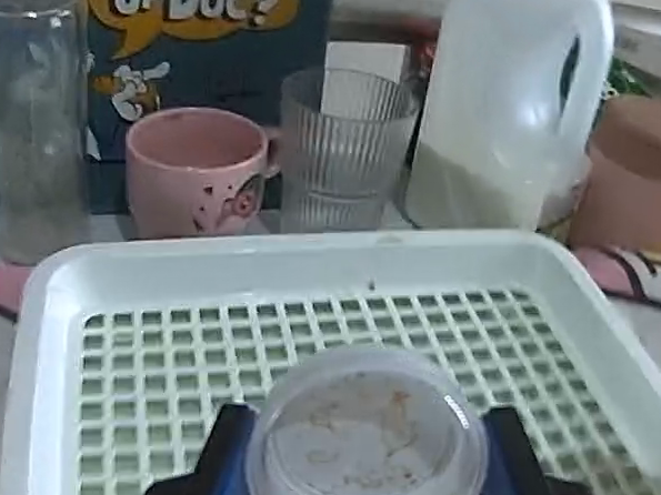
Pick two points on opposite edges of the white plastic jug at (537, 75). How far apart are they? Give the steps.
Actual span ≈ 11.0 cm
Edges: (437, 54), (602, 89)
Span in pixels = sqrt((602 - 437)^2 + (89 - 54)^2) = 169 px
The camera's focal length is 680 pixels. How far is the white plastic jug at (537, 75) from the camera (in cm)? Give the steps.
Distance = focal length * actual span / span in pixels = 680 * 11.0 / 169 = 44.3 cm
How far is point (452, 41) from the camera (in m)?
0.428
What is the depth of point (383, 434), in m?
0.123
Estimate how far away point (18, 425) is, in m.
0.250
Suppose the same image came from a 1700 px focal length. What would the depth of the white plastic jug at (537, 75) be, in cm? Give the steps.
Distance = focal length * actual span / span in pixels = 1700 * 11.0 / 169 = 110.7 cm
